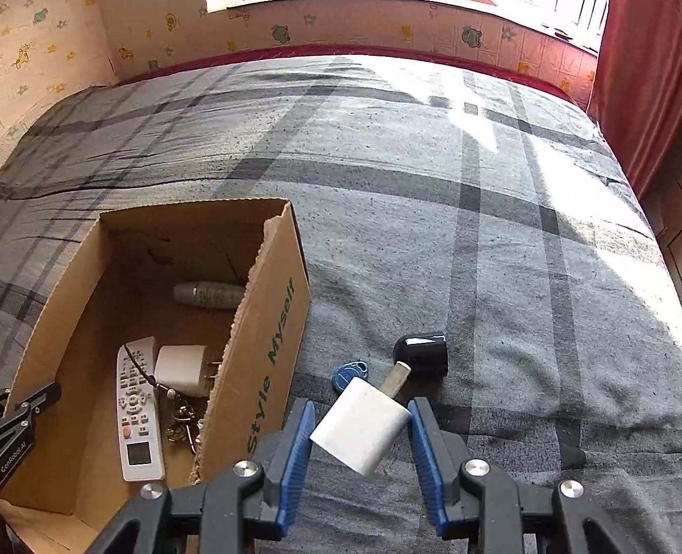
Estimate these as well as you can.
is the point at x=224, y=149 closer than 30 inches to the camera
Answer:
yes
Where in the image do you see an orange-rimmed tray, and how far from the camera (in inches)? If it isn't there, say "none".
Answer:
none
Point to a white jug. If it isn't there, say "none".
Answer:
none
